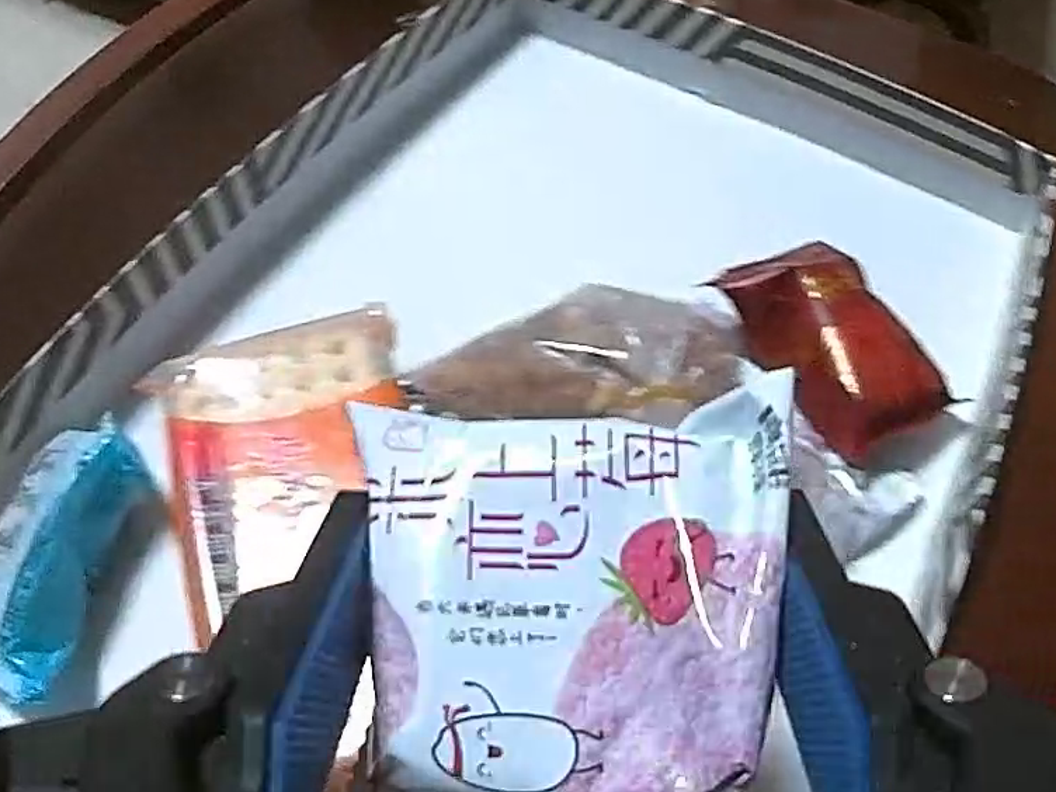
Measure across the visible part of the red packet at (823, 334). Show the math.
True size ≈ 6.0 cm
Endpoints: (763, 260), (902, 433)
Size in pixels = √((902 − 763)² + (433 − 260)²) = 222 px
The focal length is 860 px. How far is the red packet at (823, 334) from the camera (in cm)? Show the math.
Distance from the camera = focal length × true size / size in pixels = 860 × 6.0 / 222 = 23.2 cm
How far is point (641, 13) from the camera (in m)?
0.313
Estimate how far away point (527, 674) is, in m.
0.098
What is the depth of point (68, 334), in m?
0.202
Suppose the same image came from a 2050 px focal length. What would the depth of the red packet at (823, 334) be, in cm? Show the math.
Distance from the camera = focal length × true size / size in pixels = 2050 × 6.0 / 222 = 55.4 cm
